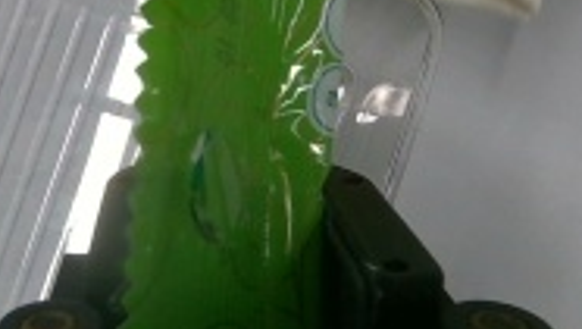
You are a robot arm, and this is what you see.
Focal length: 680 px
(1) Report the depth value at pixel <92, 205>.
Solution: Approx. 20.9 centimetres.
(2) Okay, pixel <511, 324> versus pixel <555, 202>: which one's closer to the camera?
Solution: Pixel <511, 324>.
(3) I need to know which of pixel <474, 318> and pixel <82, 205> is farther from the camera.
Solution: Pixel <82, 205>.
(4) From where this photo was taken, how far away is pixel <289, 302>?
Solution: Approx. 8.6 centimetres.
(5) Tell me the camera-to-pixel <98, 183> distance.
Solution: Approx. 21.0 centimetres.
